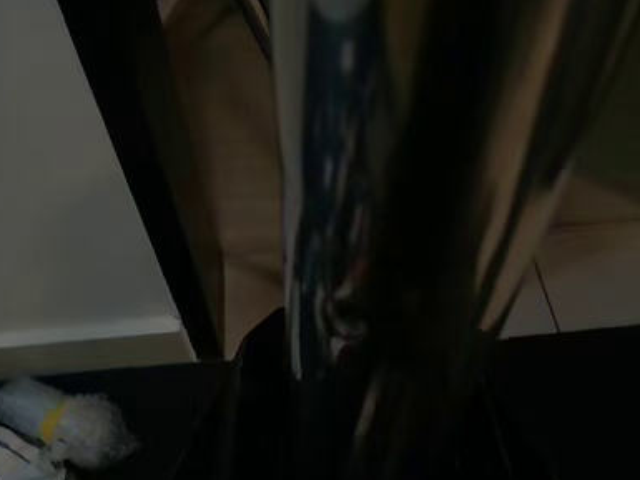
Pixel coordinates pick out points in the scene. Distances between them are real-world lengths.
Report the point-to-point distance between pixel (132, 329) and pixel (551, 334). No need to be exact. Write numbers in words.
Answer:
Fifty centimetres.
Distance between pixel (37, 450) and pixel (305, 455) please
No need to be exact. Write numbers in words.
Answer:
Seventy-two centimetres.
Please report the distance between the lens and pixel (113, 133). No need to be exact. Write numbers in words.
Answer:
Fifty-three centimetres.
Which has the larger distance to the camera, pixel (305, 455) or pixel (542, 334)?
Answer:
Pixel (542, 334).
